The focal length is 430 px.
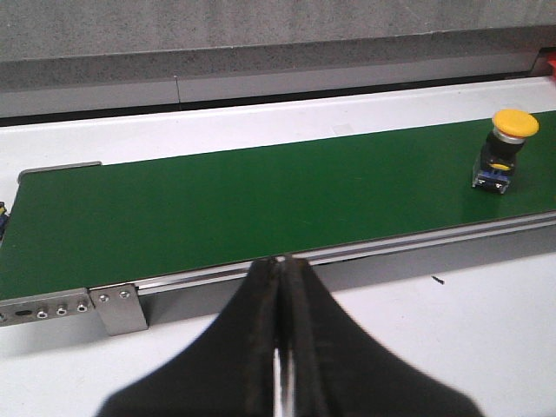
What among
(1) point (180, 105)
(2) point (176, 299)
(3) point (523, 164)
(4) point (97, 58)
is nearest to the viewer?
(2) point (176, 299)

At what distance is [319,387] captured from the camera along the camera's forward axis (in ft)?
0.184

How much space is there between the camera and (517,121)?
1.302 feet

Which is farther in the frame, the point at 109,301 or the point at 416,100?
the point at 416,100

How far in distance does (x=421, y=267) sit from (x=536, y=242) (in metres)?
0.138

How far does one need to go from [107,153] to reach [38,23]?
19.4 cm

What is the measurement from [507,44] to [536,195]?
369mm

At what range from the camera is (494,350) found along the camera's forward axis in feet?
1.249

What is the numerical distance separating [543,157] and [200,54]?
0.437 meters

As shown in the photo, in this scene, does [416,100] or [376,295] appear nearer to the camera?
[376,295]

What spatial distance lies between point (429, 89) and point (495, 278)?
1.221 ft

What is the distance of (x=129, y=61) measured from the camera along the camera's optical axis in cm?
56.9

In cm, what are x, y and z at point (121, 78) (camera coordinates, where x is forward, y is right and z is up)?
(58.4, -21.3, 15.2)

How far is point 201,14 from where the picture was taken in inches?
23.18

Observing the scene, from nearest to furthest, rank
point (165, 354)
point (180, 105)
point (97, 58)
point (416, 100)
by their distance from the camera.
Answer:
point (165, 354) → point (97, 58) → point (180, 105) → point (416, 100)

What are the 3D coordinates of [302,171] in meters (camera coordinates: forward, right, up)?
(0.442, 0.025, 0.020)

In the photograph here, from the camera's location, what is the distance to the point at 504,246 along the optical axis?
18.44 inches

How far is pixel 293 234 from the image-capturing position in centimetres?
37.9

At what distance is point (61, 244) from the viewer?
0.364m

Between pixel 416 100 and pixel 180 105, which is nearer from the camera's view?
pixel 180 105

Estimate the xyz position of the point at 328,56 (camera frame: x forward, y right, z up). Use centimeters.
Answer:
(63.0, 7.3, 19.8)

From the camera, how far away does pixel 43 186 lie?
415mm

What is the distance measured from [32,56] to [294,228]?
1.358 feet
